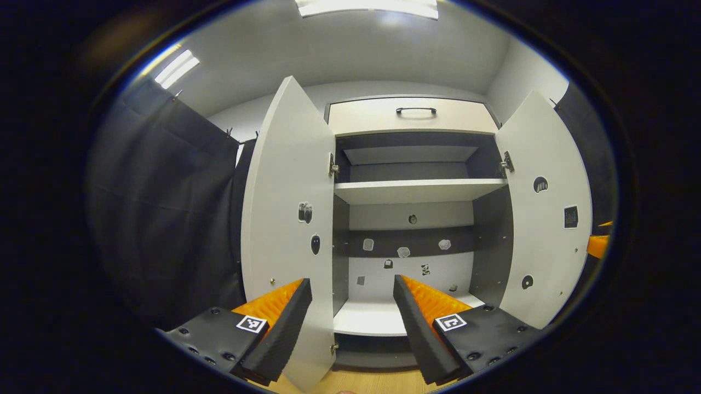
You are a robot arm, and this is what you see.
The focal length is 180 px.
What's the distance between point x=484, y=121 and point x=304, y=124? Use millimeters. About 503 millimeters.
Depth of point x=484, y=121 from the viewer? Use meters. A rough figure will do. Its depth is about 0.36 meters.
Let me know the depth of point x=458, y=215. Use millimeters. Around 546 millimeters.
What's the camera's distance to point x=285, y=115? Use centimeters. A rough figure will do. It's 22 centimeters away.
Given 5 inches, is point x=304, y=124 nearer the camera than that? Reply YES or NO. NO
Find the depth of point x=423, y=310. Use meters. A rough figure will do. Depth: 0.08 meters.
